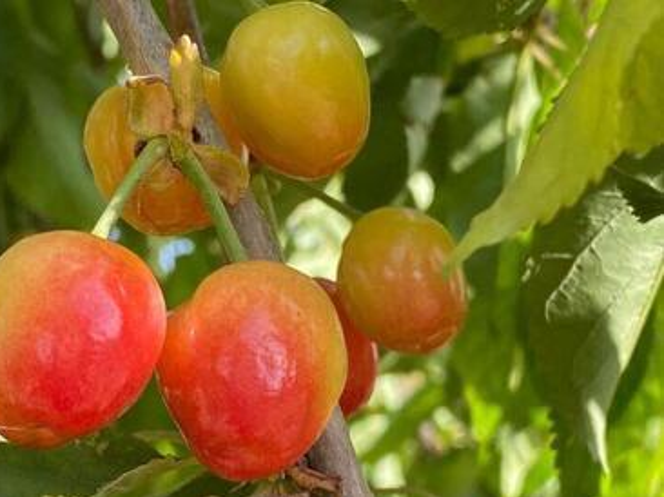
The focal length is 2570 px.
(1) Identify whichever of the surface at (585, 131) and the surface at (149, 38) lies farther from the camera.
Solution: the surface at (149, 38)
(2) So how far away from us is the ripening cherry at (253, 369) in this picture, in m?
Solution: approx. 0.269 metres
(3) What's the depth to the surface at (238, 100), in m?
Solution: approx. 0.290 metres
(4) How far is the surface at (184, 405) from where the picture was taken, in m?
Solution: approx. 0.270 metres
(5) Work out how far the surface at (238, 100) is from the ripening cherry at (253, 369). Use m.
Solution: approx. 0.036 metres
